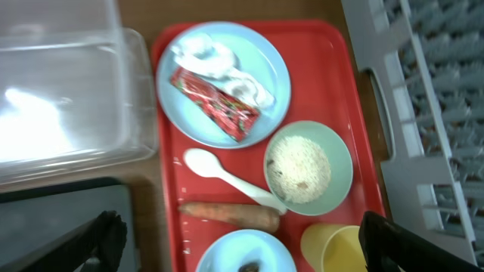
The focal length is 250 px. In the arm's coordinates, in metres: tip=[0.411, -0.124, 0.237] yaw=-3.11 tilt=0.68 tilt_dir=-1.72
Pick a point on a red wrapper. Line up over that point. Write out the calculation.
Red wrapper: at (232, 114)
Where the gripper would land: (214, 199)
Gap right in the picture ~ 0.019 m
Gap up in the picture ~ 0.112 m
Picture right, in the arm's axes = (cos(yaw), sin(yaw)) = (cos(-3.11), sin(-3.11)) = (-1.000, -0.032)
Picture up, in the arm's axes = (-sin(yaw), cos(yaw)) = (0.032, -1.000)
Move = gap right * picture right + gap up * picture up = 0.019 * (-1.000, -0.032) + 0.112 * (0.032, -1.000) = (-0.015, -0.113) m
Goal = tip + move = (0.411, -0.124) + (-0.015, -0.113) = (0.396, -0.237) m
Distance to move = sqrt((-0.015)**2 + (-0.113)**2) = 0.114 m
Lined up already (within 0.02 m)? 0.114 >= 0.02, so no
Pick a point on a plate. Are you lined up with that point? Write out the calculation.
Plate: at (261, 61)
Where the gripper would land: (214, 199)
Gap right in the picture ~ 0.061 m
Gap up in the picture ~ 0.201 m
Picture right, in the arm's axes = (cos(yaw), sin(yaw)) = (cos(-3.11), sin(-3.11)) = (-1.000, -0.032)
Picture up, in the arm's axes = (-sin(yaw), cos(yaw)) = (0.032, -1.000)
Move = gap right * picture right + gap up * picture up = 0.061 * (-1.000, -0.032) + 0.201 * (0.032, -1.000) = (-0.055, -0.203) m
Goal = tip + move = (0.411, -0.124) + (-0.055, -0.203) = (0.356, -0.327) m
Distance to move = sqrt((-0.055)**2 + (-0.203)**2) = 0.210 m
Lined up (within 0.02 m)? 0.210 >= 0.02, so no
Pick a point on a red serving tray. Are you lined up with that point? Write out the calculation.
Red serving tray: at (308, 41)
Where the gripper would land: (214, 199)
Gap right in the picture ~ 0.140 m
Gap up in the picture ~ 0.248 m
Picture right, in the arm's axes = (cos(yaw), sin(yaw)) = (cos(-3.11), sin(-3.11)) = (-1.000, -0.032)
Picture up, in the arm's axes = (-sin(yaw), cos(yaw)) = (0.032, -1.000)
Move = gap right * picture right + gap up * picture up = 0.140 * (-1.000, -0.032) + 0.248 * (0.032, -1.000) = (-0.132, -0.252) m
Goal = tip + move = (0.411, -0.124) + (-0.132, -0.252) = (0.279, -0.376) m
Distance to move = sqrt((-0.132)**2 + (-0.252)**2) = 0.284 m
Lined up (within 0.02 m)? 0.284 >= 0.02, so no
